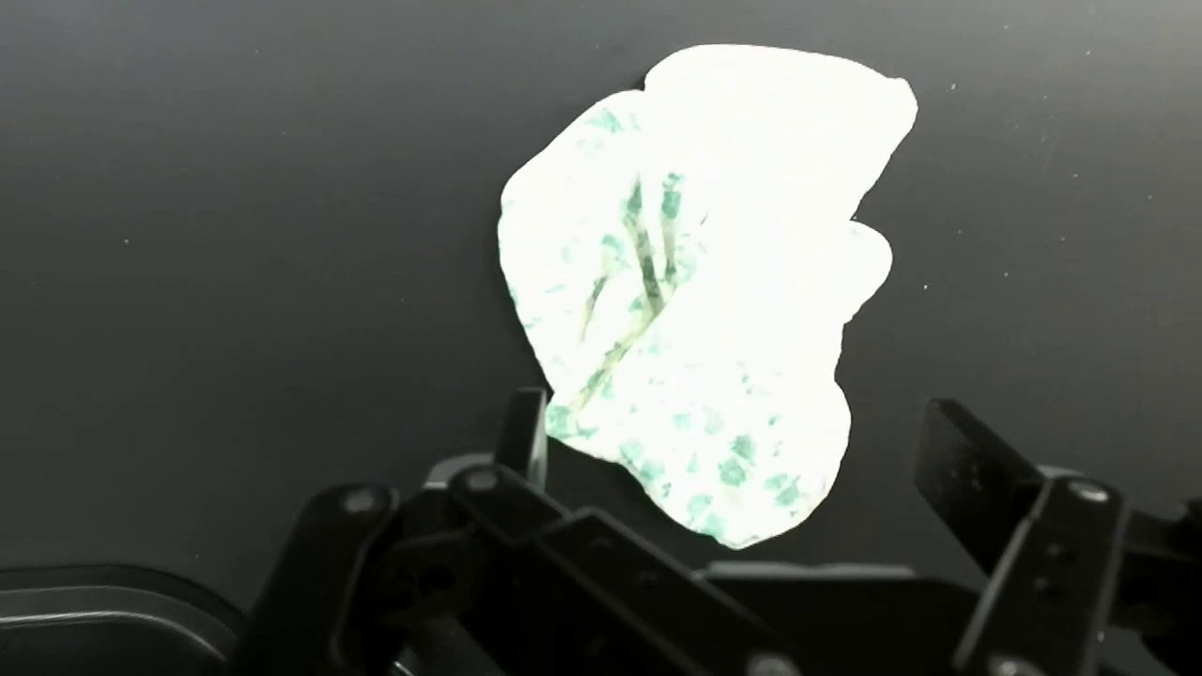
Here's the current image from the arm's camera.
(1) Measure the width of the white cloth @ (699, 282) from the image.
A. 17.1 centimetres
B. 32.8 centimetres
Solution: A
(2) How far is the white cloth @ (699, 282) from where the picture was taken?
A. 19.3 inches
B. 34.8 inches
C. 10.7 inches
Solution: C
